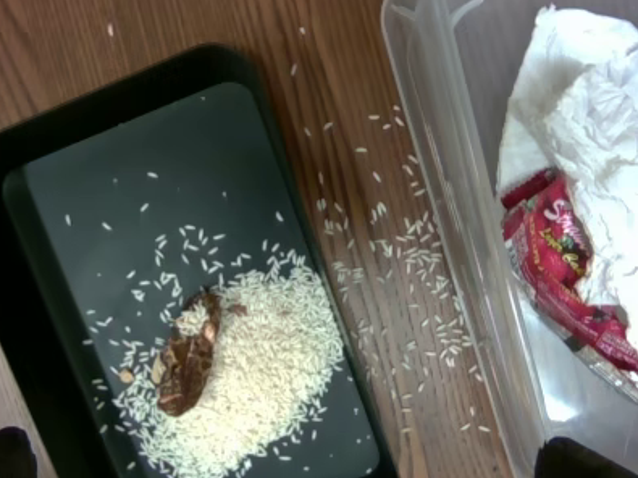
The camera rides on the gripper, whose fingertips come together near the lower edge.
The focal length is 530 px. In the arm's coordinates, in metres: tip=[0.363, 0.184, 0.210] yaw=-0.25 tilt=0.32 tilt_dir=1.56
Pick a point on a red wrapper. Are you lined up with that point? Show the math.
Red wrapper: at (546, 238)
Going straight down, the gripper lands at: (315, 279)
Error right in the image ≈ 0.120 m
Error up in the image ≈ 0.028 m
Image right, in the arm's axes = (cos(yaw), sin(yaw)) = (cos(-0.25), sin(-0.25)) = (0.969, -0.247)
Image up, in the arm's axes = (-sin(yaw), cos(yaw)) = (0.247, 0.969)
Move = error right * image right + error up * image up = 0.120 * (0.969, -0.247) + 0.028 * (0.247, 0.969) = (0.123, -0.003) m
Goal = tip + move = (0.363, 0.184) + (0.123, -0.003) = (0.486, 0.181) m
Distance to move = sqrt(0.123^2 + (-0.003)^2) = 0.123 m
Lined up (within 0.02 m)? 0.123 >= 0.02, so no
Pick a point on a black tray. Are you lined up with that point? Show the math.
Black tray: at (50, 265)
Going straight down, the gripper lands at: (315, 279)
Error right in the image ≈ -0.163 m
Error up in the image ≈ 0.004 m
Image right, in the arm's axes = (cos(yaw), sin(yaw)) = (cos(-0.25), sin(-0.25)) = (0.969, -0.247)
Image up, in the arm's axes = (-sin(yaw), cos(yaw)) = (0.247, 0.969)
Move = error right * image right + error up * image up = -0.163 * (0.969, -0.247) + 0.004 * (0.247, 0.969) = (-0.157, 0.044) m
Goal = tip + move = (0.363, 0.184) + (-0.157, 0.044) = (0.206, 0.228) m
Distance to move = sqrt((-0.157)^2 + 0.044^2) = 0.163 m
Lined up (within 0.02 m)? 0.163 >= 0.02, so no
